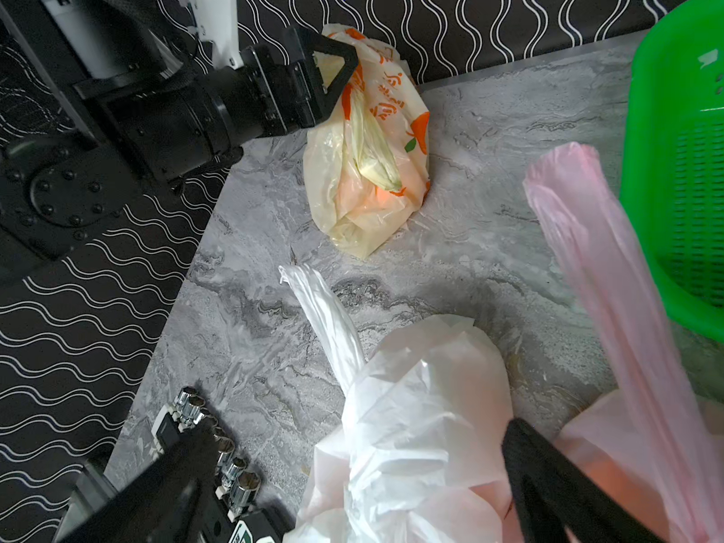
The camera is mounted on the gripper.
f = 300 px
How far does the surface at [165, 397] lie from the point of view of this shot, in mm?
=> About 539 mm.
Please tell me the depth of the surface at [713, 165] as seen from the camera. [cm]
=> The depth is 27.2 cm.
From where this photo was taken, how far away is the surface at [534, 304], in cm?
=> It's roughly 31.5 cm from the lens.
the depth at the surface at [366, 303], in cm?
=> The surface at [366, 303] sits about 40.9 cm away.
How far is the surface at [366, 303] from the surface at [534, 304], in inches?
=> Straight line: 7.8 in.
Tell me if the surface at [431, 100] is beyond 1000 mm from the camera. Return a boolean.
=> false
